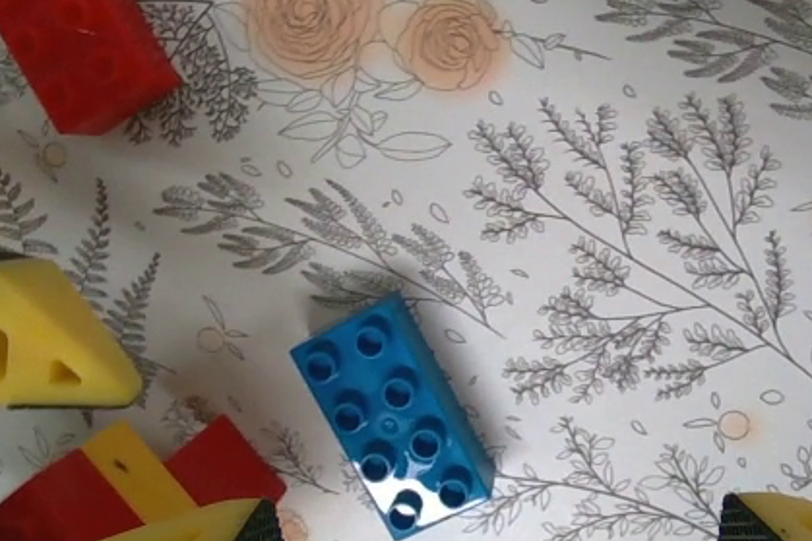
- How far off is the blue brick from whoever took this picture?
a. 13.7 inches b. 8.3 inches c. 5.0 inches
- b.
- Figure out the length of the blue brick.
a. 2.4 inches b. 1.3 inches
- a.
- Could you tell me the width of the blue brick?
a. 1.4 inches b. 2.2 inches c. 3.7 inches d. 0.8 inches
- a.
